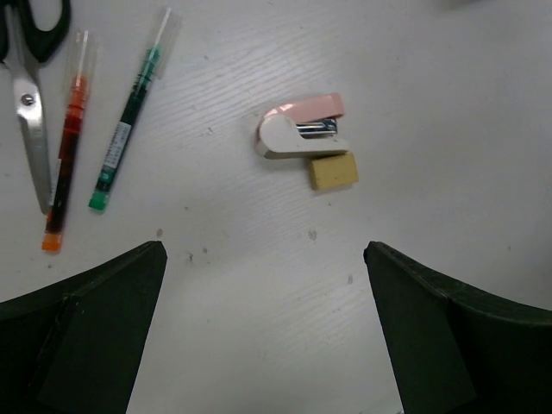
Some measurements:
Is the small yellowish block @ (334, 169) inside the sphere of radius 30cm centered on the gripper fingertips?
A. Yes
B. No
A
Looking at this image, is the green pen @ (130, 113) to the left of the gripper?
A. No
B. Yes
B
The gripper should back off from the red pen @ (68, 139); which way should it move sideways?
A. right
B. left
A
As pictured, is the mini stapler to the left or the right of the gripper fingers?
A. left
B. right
B
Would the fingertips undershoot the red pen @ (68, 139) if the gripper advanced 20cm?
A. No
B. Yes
A
